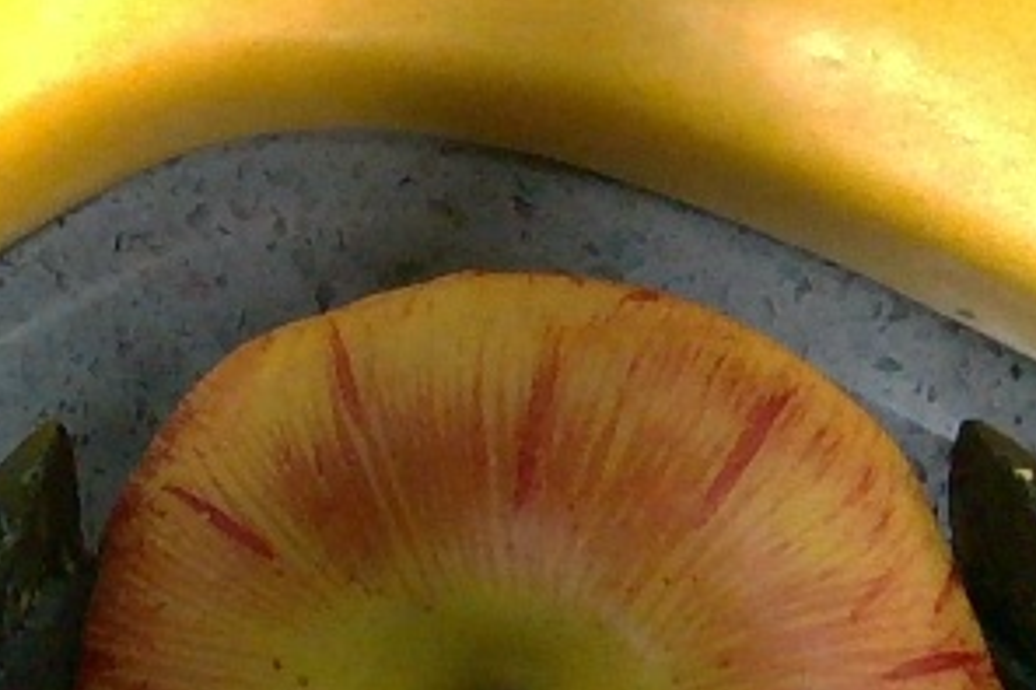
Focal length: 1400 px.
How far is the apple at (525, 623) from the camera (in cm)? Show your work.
Real size ≈ 5.2 cm
Endpoints: (85, 623), (974, 623)
Size in the image = 974 − 85 = 889 px
Depth = focal length × real size / size in the image = 1400 × 5.2 / 889 = 8.2 cm
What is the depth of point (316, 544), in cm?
8.0
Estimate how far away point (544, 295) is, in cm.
8.6
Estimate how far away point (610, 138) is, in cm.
13.9
